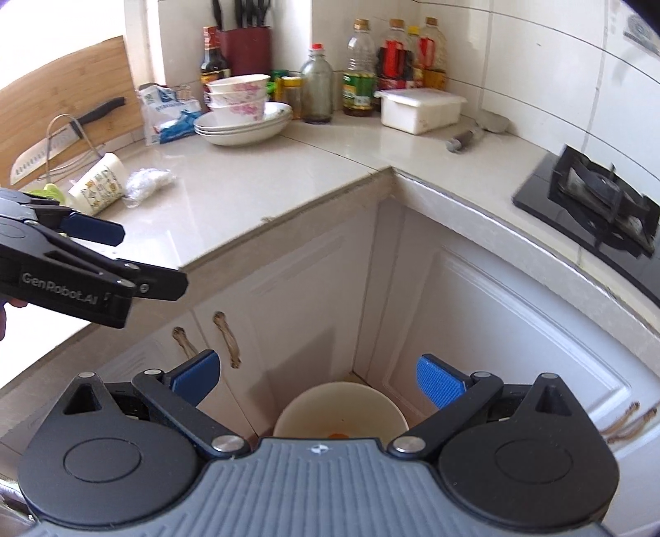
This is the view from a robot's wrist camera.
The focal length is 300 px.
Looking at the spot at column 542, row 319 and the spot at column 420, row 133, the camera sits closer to the spot at column 542, row 319.
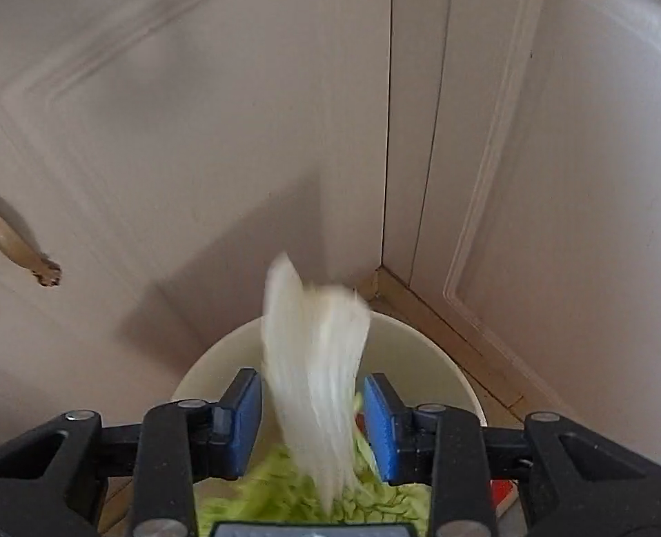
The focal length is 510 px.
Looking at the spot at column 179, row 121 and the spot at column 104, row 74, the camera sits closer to the spot at column 104, row 74.
